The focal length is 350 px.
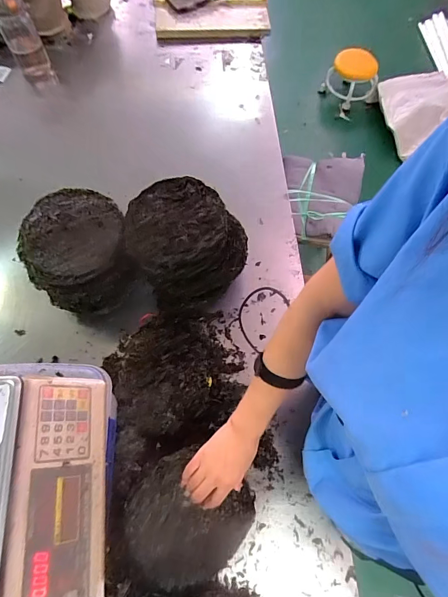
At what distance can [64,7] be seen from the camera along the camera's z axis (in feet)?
4.544

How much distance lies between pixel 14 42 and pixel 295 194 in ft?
3.260

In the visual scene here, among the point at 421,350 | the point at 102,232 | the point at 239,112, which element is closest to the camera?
the point at 421,350

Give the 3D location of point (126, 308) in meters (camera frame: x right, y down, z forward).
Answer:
(-0.235, 0.027, 0.867)

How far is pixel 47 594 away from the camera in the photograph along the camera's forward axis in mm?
418

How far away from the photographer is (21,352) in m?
0.815

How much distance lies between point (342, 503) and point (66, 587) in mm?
373

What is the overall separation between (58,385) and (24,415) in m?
0.063

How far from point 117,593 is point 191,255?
1.992 ft

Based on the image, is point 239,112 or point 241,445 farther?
point 239,112

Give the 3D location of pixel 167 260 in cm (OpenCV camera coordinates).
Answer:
(-10.9, -7.1, 70.9)

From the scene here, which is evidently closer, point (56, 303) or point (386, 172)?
point (56, 303)

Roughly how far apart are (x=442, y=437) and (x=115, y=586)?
62.5 centimetres

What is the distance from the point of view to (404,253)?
0.250 metres

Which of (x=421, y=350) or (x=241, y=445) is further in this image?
(x=241, y=445)

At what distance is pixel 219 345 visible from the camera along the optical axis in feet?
2.686

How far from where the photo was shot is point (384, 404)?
0.244 metres

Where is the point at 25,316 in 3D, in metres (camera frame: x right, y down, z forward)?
(-0.464, 0.046, 0.852)

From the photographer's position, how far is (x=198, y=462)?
532 millimetres

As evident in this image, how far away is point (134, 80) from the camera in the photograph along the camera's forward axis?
1334 millimetres

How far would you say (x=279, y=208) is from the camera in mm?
1013

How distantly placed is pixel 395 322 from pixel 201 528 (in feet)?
1.629

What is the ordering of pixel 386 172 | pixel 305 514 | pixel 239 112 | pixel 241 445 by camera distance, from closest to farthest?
1. pixel 241 445
2. pixel 305 514
3. pixel 239 112
4. pixel 386 172
